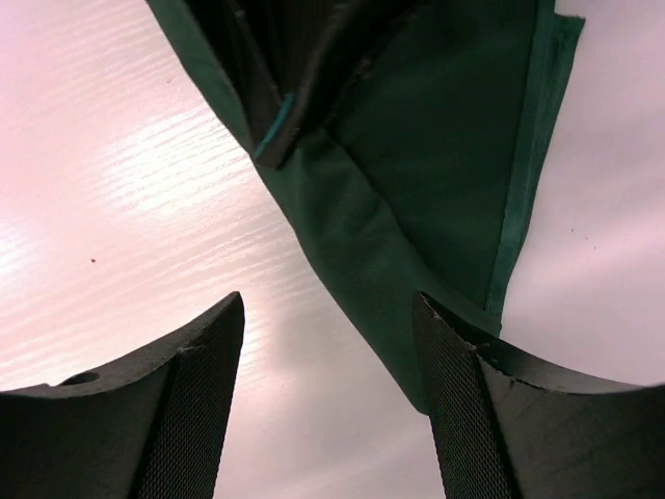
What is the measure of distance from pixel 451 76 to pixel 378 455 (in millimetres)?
188

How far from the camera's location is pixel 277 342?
0.20 metres

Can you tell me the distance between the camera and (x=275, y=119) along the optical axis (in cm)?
15.3

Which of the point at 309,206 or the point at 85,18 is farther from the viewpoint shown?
the point at 85,18

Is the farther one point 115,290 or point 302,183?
point 115,290

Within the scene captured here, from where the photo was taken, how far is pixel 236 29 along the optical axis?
5.28 inches

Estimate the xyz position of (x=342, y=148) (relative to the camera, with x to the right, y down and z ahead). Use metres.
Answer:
(0.005, -0.047, 0.187)

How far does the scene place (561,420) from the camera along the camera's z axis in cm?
5.3

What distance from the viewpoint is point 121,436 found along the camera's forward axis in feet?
0.21

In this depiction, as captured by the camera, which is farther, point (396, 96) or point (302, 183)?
point (396, 96)

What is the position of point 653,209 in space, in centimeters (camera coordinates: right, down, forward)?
(15.4, -2.0, 19.2)

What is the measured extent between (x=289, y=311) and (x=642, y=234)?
17.4 centimetres

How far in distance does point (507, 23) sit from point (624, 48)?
5.7 centimetres

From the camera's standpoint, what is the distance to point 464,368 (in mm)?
91

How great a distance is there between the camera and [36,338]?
0.20 metres

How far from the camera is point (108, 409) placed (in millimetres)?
61

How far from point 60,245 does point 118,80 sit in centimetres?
8.8
